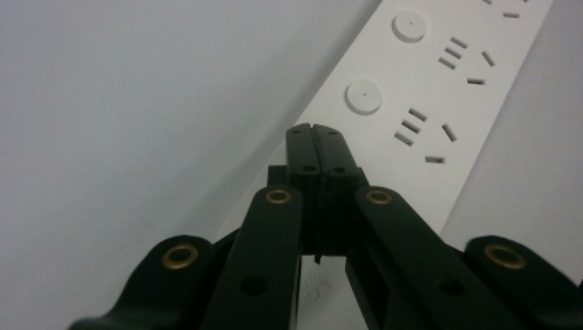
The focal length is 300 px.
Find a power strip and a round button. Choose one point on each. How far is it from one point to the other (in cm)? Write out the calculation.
Power strip: pixel (411, 94), depth ≈ 12.6 cm
Round button: pixel (363, 92), depth ≈ 12.3 cm
Offset in the image plane ≈ 2.1 cm
Depth offset = 12.6 - 12.3 = 0.3 cm
Total distance = √(offset in the image plane² + depth offset²) = √(2.1² + 0.3²) = 2.1 cm
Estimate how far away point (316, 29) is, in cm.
16.8
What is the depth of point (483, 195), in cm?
14.6
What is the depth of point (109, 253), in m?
0.128
